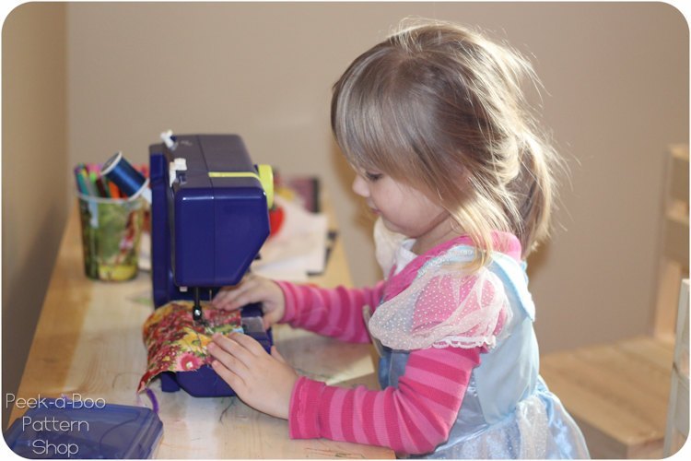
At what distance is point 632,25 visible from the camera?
220cm

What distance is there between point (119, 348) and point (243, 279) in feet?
0.69

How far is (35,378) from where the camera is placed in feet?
3.76

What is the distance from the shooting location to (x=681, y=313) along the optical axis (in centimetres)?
108

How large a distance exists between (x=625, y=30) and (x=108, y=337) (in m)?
1.53

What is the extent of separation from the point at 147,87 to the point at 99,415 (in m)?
1.20

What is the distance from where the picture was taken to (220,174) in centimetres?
109

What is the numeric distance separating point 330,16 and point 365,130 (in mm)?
1064

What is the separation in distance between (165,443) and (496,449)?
436 mm

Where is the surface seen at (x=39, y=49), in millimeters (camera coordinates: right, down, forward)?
(-552, -326, 1579)

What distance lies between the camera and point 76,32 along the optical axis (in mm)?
1982

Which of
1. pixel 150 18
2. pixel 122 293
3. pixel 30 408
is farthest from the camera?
pixel 150 18

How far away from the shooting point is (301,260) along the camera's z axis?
5.41 feet

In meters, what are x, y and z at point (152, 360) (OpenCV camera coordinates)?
(-0.25, 0.17, 1.12)

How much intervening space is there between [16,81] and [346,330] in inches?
25.0

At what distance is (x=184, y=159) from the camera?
116cm

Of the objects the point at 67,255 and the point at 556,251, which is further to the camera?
the point at 556,251

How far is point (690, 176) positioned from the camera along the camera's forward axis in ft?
5.64

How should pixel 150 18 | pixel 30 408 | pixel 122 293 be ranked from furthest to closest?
pixel 150 18
pixel 122 293
pixel 30 408

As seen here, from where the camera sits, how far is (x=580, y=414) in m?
1.66

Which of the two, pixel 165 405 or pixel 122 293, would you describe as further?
pixel 122 293

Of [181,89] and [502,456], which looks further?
[181,89]

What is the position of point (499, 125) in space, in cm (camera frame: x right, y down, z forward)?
(19, -13, 109)
